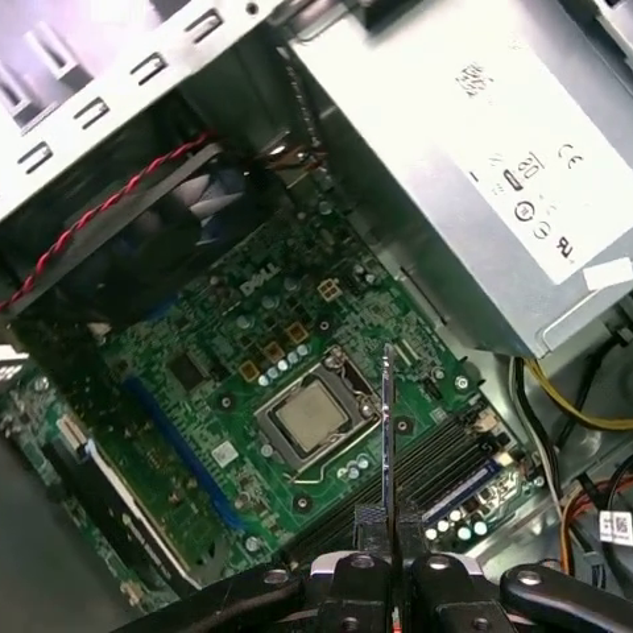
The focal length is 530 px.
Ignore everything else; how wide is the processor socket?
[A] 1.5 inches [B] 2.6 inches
[B] 2.6 inches

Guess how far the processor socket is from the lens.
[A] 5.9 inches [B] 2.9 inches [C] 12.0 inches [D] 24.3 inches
[C] 12.0 inches

